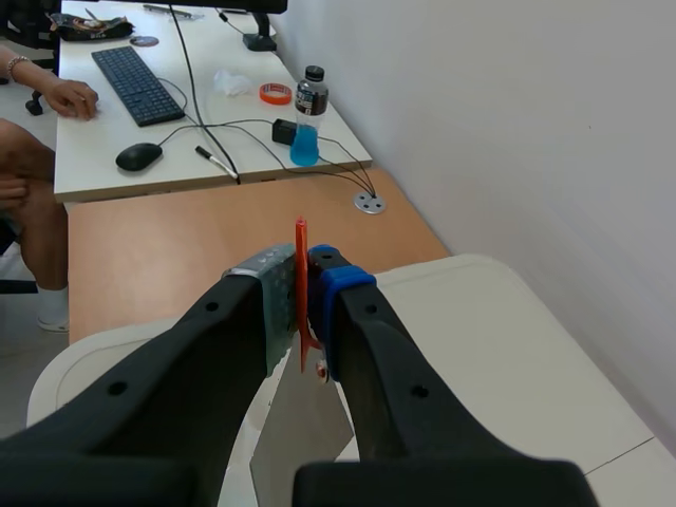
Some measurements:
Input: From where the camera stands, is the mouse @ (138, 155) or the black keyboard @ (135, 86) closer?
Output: The closer one is the mouse.
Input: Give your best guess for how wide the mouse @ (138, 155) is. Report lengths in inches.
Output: About 2.3 in across.
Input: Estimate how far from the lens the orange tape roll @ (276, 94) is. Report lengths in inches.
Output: The camera is 46.1 in from the orange tape roll @ (276, 94).
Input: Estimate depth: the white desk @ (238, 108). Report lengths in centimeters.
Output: Around 109.8 cm.
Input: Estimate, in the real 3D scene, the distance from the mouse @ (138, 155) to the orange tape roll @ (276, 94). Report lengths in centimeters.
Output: 45.9 cm or so.
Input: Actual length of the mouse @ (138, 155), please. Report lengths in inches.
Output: around 4.1 in
